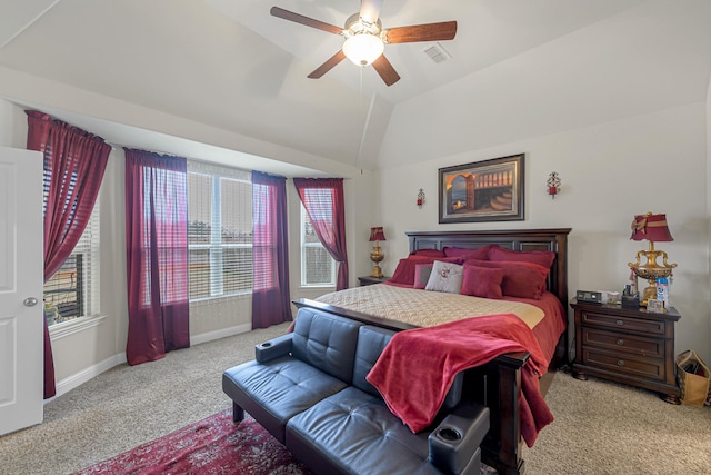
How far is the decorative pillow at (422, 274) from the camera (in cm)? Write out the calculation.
Endpoints: (424, 263), (422, 289)
Physical size ≈ 31.7 cm
Size in the image = √((424 - 422)² + (289 - 263)²) = 26 px
Focal length ≈ 290 px
Depth = focal length × physical size / size in the image = 290 × 31.7 / 26 = 353.6 cm
